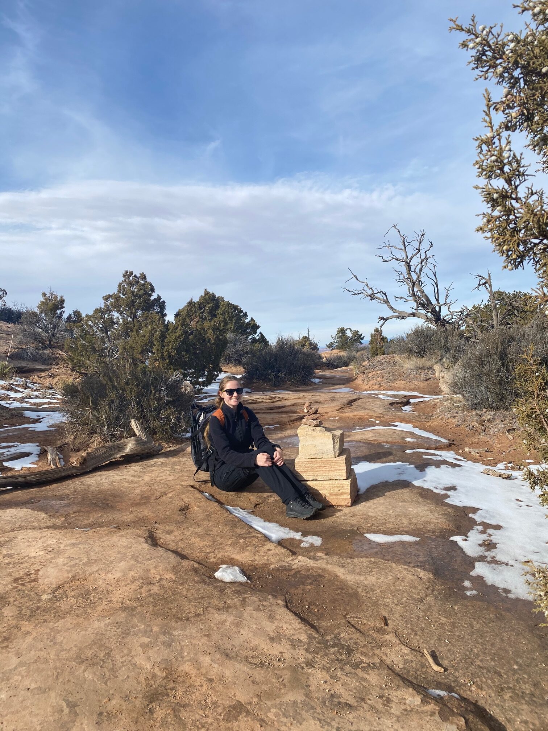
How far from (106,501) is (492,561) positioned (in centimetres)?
355

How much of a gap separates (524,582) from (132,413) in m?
6.99

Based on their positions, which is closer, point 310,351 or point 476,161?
point 476,161

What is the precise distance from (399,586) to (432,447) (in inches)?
185

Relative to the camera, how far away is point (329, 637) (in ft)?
8.14

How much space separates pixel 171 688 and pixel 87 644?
520 millimetres

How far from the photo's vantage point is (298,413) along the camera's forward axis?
436 inches

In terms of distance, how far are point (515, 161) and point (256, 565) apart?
9.83 ft

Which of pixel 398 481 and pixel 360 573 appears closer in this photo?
pixel 360 573

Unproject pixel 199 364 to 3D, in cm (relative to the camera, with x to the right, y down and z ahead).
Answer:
(-246, -3, 1534)

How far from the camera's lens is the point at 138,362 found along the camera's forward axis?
12.7 metres

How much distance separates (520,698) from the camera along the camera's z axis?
2.10m

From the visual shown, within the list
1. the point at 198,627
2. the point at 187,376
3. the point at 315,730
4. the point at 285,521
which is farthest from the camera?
the point at 187,376

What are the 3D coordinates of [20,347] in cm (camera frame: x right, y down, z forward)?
(-1288, -93, 2367)

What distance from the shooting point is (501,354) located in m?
9.75

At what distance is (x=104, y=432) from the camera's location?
827 cm

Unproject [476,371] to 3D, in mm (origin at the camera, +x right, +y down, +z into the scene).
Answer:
(4237, 125, 9781)

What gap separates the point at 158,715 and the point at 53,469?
13.9ft

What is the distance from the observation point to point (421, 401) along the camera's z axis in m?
12.5

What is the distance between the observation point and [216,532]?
155 inches

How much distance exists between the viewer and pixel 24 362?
21.0 metres

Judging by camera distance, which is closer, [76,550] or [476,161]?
[476,161]

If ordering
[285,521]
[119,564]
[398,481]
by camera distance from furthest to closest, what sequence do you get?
[398,481] > [285,521] > [119,564]
